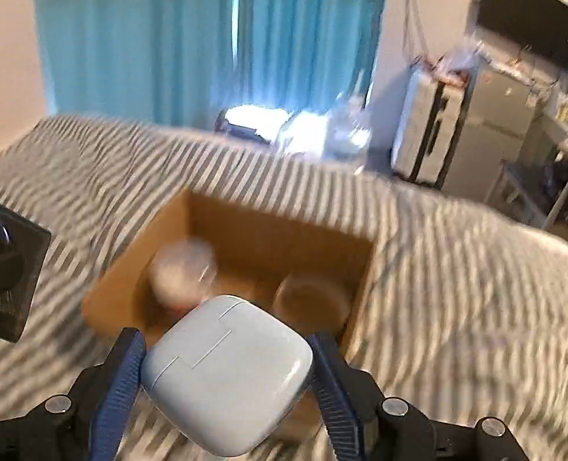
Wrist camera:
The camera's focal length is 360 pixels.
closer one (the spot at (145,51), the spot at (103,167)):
The spot at (103,167).
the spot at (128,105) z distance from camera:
131 cm.
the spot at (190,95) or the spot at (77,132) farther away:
The spot at (190,95).
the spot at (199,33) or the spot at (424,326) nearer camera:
The spot at (424,326).
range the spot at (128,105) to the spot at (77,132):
77 cm.
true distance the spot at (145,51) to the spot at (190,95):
50 cm.
